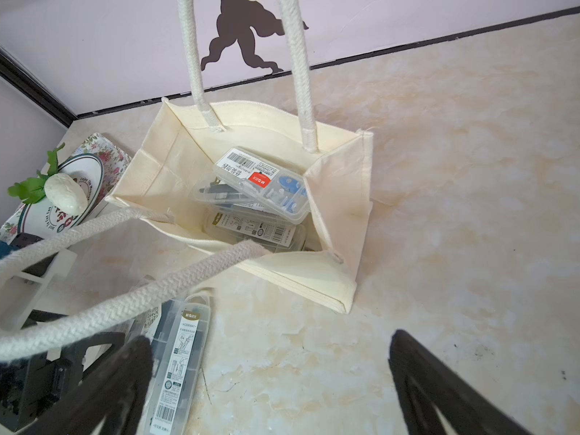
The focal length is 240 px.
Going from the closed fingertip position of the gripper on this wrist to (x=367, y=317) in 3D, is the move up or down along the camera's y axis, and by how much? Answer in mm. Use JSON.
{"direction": "down", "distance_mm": 48}

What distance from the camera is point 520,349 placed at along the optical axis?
0.225 metres

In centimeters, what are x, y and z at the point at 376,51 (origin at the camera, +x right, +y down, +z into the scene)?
(15.3, -28.1, 44.6)

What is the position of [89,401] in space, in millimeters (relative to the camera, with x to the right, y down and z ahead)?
(-50, 43, 58)

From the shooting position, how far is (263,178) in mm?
256

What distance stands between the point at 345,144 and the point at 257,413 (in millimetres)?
253

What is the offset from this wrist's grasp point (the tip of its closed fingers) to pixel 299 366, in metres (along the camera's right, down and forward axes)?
(0.016, 0.094, 0.159)

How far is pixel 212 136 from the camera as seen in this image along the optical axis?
281 mm

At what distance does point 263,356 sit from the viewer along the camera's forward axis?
0.267 meters

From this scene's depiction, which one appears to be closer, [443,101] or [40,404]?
[40,404]

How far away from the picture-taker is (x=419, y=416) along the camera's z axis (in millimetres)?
87

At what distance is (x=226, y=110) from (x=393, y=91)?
0.884ft

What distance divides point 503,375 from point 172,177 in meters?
0.357

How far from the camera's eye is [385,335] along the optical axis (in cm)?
25.0

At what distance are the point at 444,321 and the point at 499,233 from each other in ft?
0.341

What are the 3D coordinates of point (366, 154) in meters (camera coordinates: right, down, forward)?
(0.062, -0.050, 0.208)

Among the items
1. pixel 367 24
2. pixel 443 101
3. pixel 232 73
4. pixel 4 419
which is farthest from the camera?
pixel 232 73

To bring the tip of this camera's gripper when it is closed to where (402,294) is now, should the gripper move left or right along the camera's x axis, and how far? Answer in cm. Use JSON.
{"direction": "right", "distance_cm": 12.1}

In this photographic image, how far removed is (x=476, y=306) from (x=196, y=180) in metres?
0.323

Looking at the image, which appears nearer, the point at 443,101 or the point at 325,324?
the point at 325,324

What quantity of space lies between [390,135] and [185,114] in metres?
0.269

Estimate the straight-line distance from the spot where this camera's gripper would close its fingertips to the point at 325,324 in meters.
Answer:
0.185

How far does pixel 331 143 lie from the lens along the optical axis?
0.679ft

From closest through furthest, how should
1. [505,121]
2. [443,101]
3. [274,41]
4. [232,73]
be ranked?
[505,121] < [443,101] < [274,41] < [232,73]

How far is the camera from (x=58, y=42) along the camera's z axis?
48.2 centimetres

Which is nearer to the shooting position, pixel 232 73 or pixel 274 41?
pixel 274 41

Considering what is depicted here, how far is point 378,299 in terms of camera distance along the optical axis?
10.46 inches
